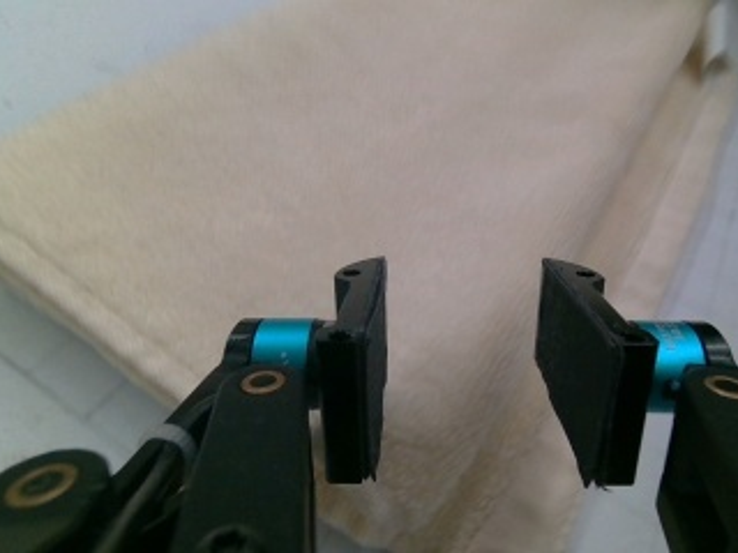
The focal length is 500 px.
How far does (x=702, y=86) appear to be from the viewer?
26.5cm

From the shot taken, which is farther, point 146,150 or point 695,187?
point 695,187

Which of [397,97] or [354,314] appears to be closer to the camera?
[354,314]

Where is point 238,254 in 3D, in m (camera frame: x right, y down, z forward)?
(-0.042, -0.007, 0.165)

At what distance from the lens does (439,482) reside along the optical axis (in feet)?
0.351

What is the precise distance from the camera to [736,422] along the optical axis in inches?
2.28

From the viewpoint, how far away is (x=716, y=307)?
16.5 cm

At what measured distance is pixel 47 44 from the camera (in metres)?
0.250

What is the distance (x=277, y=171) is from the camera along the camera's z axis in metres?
0.190

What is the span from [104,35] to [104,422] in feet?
0.695

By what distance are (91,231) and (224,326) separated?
5.4 centimetres

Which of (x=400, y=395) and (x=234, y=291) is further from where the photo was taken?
(x=234, y=291)

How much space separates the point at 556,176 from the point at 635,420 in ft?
0.470

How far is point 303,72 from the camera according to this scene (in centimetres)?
22.5

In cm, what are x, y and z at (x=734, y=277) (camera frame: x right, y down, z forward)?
(13.7, 0.0, 17.5)

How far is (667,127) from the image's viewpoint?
23.8 cm

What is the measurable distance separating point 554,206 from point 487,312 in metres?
0.060

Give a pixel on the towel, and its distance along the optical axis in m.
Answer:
(388, 173), 0.195 m
